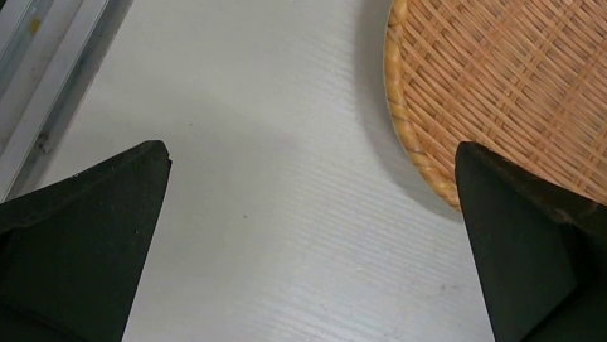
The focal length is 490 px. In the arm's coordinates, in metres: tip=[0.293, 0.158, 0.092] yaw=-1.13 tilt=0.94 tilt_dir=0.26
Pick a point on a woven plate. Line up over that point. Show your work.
Woven plate: at (539, 42)
Going straight down, the gripper lands at: (283, 138)
Gap right in the image ≈ 0.129 m
Gap up in the image ≈ 0.046 m
Image right, in the arm's axes = (cos(yaw), sin(yaw)) = (cos(-1.13), sin(-1.13)) = (0.427, -0.904)
Image up, in the arm's axes = (-sin(yaw), cos(yaw)) = (0.904, 0.427)
Move = gap right × image right + gap up × image up = 0.129 × (0.427, -0.904) + 0.046 × (0.904, 0.427) = (0.097, -0.097) m
New position = tip + move = (0.293, 0.158) + (0.097, -0.097) = (0.390, 0.061) m
Length of the move = √(0.097² + (-0.097)²) = 0.137 m
Lined up before the move (within 0.02 m)? 0.137 ≥ 0.02, so no
